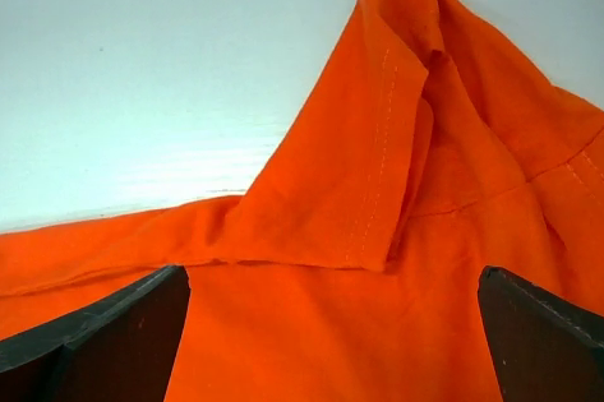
> how much do we shift the wrist sideways to center the fingers on the orange-red cloth @ (332, 391)
Around 0.1 centimetres right.
> how far till the fingertips are even with the orange-red cloth @ (332, 391)
About 0.6 centimetres along the axis.
